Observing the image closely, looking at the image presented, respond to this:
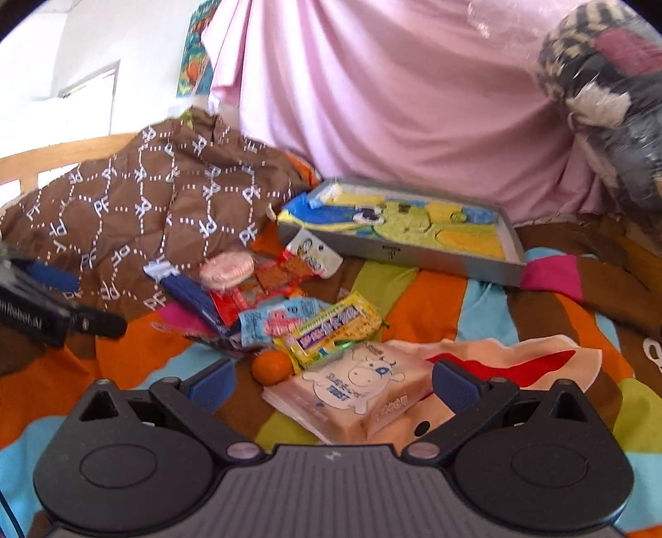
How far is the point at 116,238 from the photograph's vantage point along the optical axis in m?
0.361

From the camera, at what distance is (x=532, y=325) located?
0.295 m

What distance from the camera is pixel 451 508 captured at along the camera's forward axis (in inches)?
1.51

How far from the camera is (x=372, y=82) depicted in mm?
552

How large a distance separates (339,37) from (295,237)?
1.709 ft

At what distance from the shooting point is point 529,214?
507 mm

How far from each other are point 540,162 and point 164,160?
2.450 feet

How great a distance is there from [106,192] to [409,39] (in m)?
0.658

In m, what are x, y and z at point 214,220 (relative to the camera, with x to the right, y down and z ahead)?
(-0.185, -0.103, 0.440)

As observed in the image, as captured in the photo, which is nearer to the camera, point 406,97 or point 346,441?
point 346,441

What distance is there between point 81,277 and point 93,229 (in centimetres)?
8.5

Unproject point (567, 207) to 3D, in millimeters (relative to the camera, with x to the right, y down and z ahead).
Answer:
(466, -159, 466)

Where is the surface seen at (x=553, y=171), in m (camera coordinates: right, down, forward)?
(0.459, -0.241, 0.487)

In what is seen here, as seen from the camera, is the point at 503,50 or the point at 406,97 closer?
the point at 503,50

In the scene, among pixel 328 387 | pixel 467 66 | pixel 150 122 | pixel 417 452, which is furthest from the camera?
pixel 150 122

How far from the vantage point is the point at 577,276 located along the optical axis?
302mm

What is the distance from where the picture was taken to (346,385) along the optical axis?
0.814 feet

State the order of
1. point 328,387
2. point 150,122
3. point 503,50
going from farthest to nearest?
1. point 150,122
2. point 503,50
3. point 328,387

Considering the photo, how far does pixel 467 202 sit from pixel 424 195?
0.286 feet

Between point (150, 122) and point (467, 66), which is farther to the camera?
point (150, 122)

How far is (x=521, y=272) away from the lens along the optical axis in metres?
0.341

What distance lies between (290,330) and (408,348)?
131mm

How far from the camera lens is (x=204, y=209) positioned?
1.434ft
